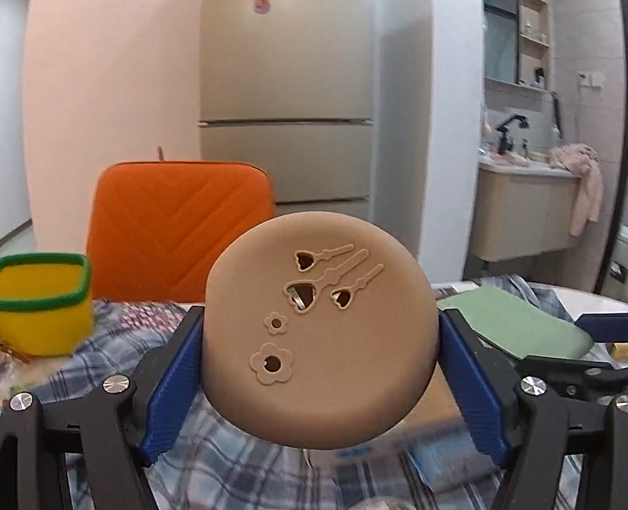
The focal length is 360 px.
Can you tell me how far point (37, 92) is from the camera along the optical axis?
1.136 metres

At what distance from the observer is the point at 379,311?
0.100 meters

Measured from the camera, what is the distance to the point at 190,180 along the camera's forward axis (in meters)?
0.550

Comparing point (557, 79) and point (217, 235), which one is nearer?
point (217, 235)

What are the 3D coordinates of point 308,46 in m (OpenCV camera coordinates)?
(-0.018, -0.599, 0.915)

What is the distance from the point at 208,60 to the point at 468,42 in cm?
93.6

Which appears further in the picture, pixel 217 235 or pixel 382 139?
pixel 382 139

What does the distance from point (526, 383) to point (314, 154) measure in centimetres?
102.6

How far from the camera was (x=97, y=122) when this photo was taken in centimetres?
127.2

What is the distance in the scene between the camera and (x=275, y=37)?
88.4cm

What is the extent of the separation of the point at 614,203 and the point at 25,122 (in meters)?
2.994

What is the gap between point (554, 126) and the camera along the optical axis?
1692 mm

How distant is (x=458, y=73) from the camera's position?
3.662 feet

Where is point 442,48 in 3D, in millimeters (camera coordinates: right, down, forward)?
(461, -726, 1069)

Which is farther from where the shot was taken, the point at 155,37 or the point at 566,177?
the point at 566,177

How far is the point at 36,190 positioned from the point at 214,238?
1.388 m

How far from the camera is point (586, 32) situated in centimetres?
132.0

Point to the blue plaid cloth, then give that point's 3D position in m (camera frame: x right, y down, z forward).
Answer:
[229,471], at (-0.066, 0.172, 0.242)
